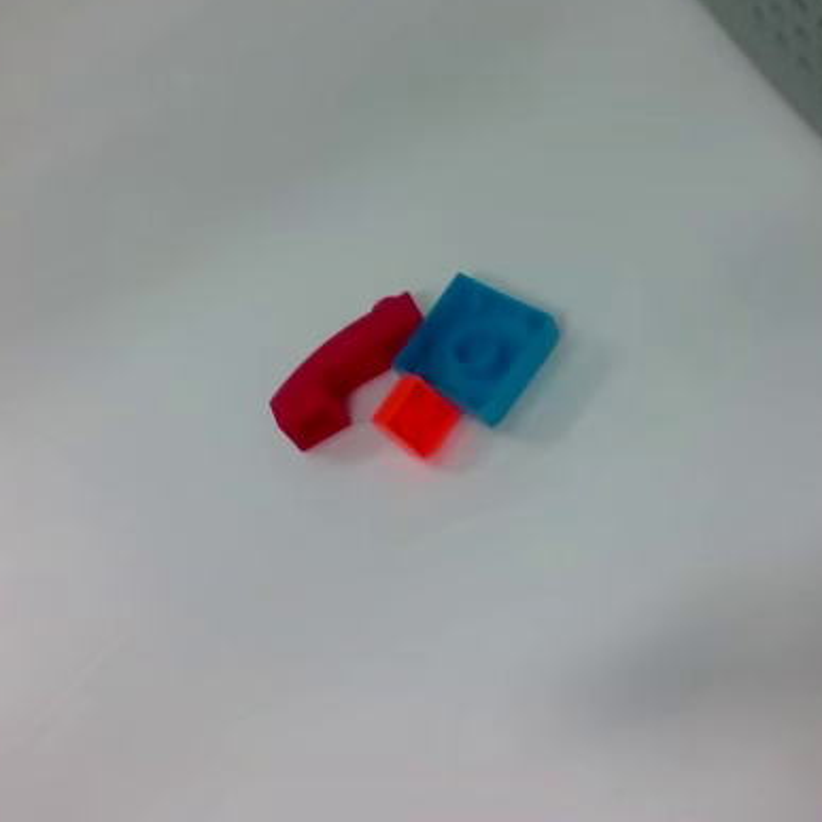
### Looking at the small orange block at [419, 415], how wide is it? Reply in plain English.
A grasp on the small orange block at [419, 415] requires a jaw opening of about 0.8 inches.

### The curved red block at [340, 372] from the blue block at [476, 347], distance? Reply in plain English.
Straight-line distance, the curved red block at [340, 372] to the blue block at [476, 347]: 1.5 inches.

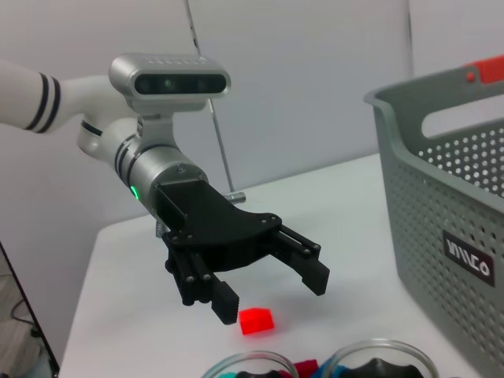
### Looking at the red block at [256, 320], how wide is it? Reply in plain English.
A grasp on the red block at [256, 320] requires a jaw opening of about 0.9 inches.

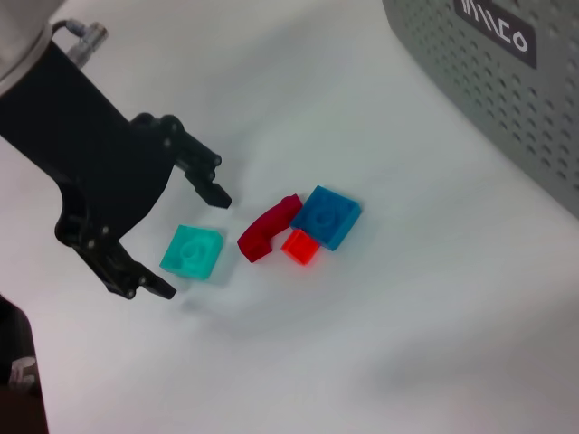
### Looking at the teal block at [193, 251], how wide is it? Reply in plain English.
A grasp on the teal block at [193, 251] requires a jaw opening of about 1.3 inches.

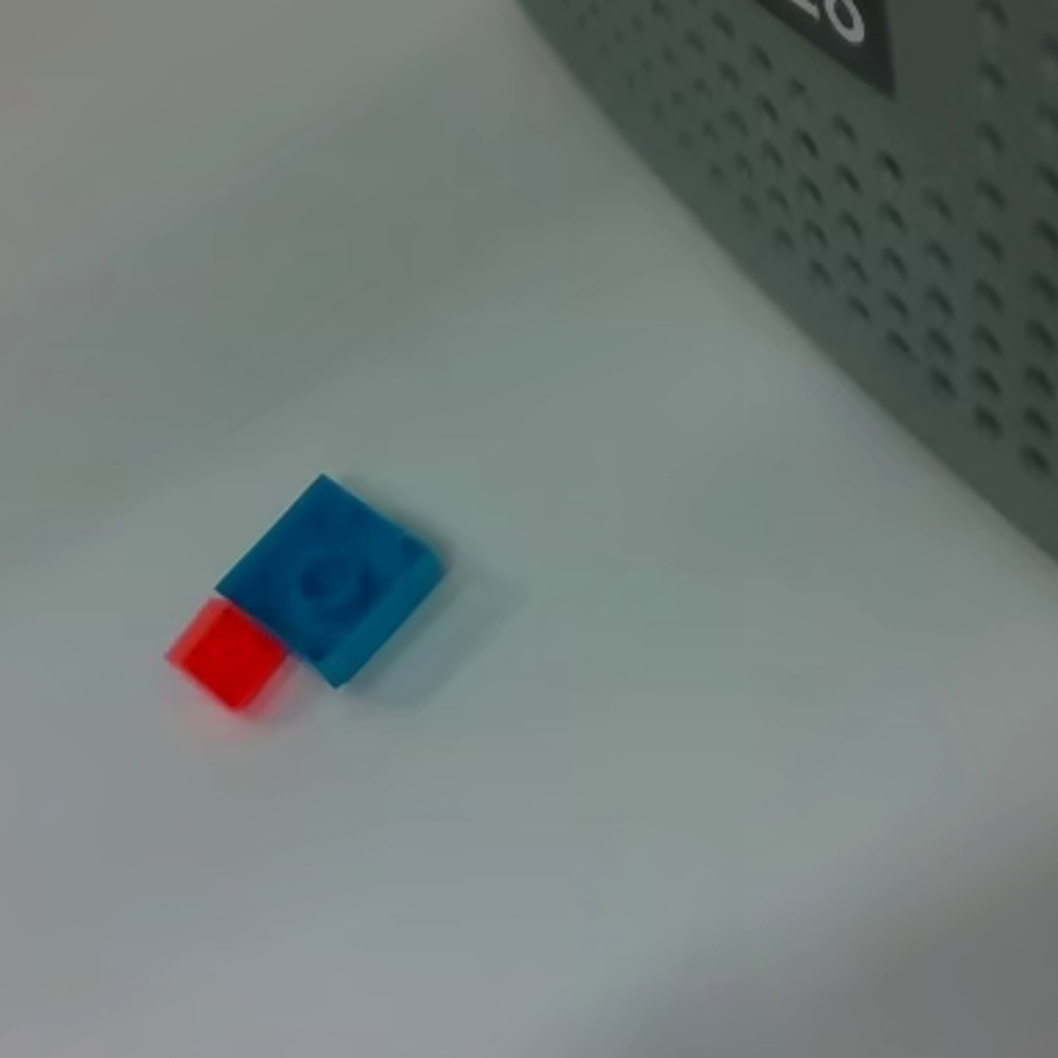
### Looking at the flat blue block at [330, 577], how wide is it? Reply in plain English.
A grasp on the flat blue block at [330, 577] requires a jaw opening of about 1.3 inches.

